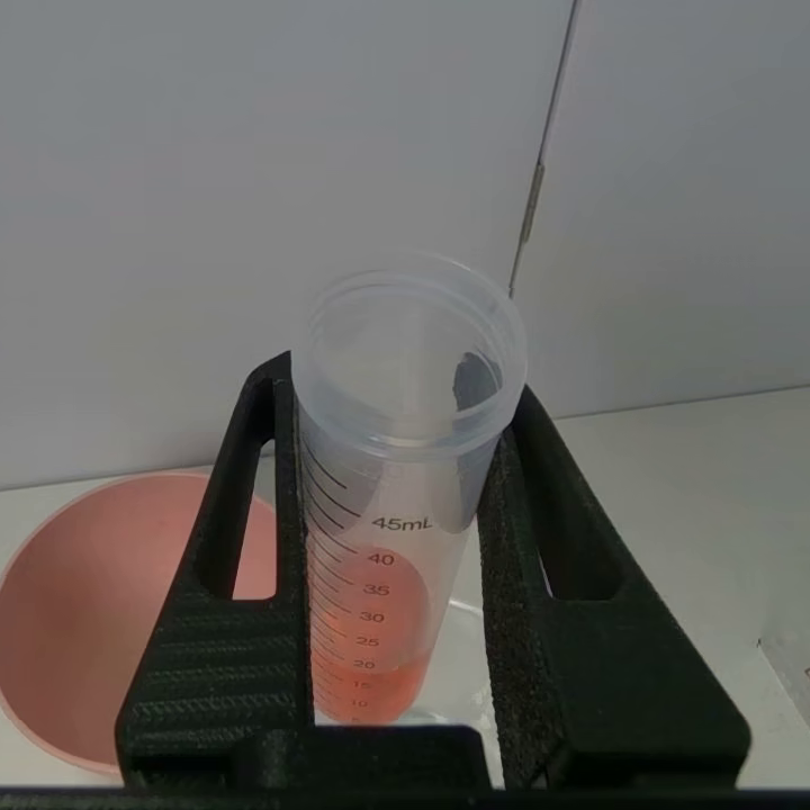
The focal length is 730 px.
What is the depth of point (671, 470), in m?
0.481
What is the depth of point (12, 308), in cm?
36.8
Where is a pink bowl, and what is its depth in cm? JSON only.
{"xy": [88, 575], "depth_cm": 38.2}
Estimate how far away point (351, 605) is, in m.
0.126
